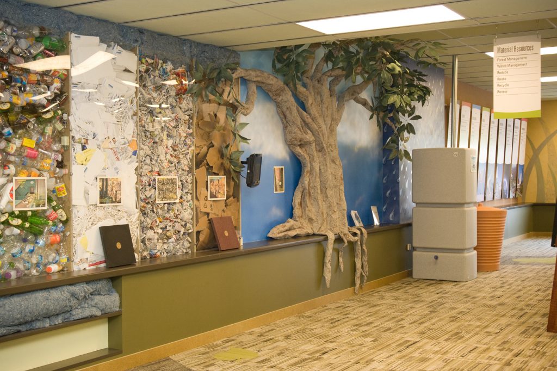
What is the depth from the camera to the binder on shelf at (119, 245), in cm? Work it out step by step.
Edges: (113, 225), (121, 266)
Actual span across the line of sight ≈ 32.2 cm
Span in pixels = √((121 - 113)² + (266 - 225)²) = 42 px
Focal length ≈ 630 px
Depth = focal length · actual span / span in pixels = 630 · 32.2 / 42 = 483.0 cm
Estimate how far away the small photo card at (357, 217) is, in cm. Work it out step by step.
Edges: (352, 210), (360, 227)
Actual span across the line of sight ≈ 22.8 cm
Span in pixels = √((360 - 352)² + (227 - 210)²) = 19 px
Depth = focal length · actual span / span in pixels = 630 · 22.8 / 19 = 756.0 cm
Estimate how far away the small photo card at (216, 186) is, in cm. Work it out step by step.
Edges: (216, 175), (216, 200)
Actual span across the line of sight ≈ 23.2 cm
Span in pixels = 200 - 175 = 25 px
Depth = focal length · actual span / span in pixels = 630 · 23.2 / 25 = 584.6 cm
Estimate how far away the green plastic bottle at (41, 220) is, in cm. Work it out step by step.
Edges: (27, 218), (52, 224)
Actual span across the line of sight ≈ 17.4 cm
Span in pixels = √((52 - 27)² + (224 - 218)²) = 26 px
Depth = focal length · actual span / span in pixels = 630 · 17.4 / 26 = 421.6 cm
